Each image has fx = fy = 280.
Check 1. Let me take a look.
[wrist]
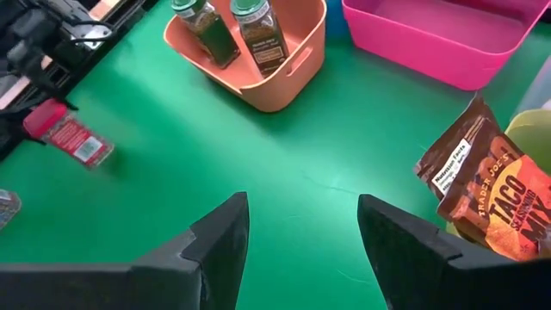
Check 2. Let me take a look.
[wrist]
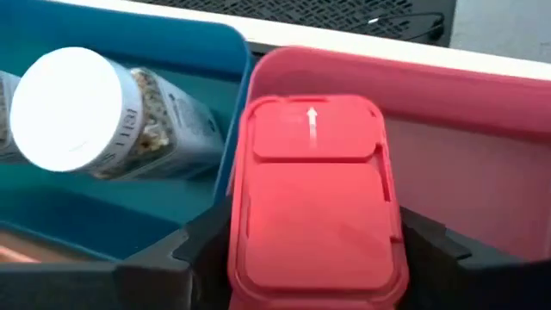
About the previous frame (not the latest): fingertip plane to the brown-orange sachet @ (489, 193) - 3.3 in
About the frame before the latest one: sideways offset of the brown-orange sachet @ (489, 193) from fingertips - Right 5.6 in
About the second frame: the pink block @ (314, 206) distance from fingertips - 1.4 in
